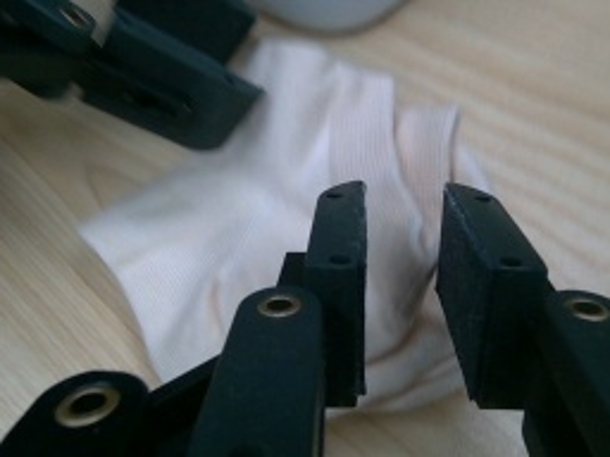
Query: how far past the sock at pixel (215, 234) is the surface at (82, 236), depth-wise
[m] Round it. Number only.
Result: 0.02
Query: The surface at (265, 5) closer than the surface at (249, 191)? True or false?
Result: false
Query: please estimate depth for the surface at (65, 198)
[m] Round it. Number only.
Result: 0.17
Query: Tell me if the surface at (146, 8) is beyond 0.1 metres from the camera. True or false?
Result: true
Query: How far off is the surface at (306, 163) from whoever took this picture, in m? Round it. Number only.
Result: 0.13
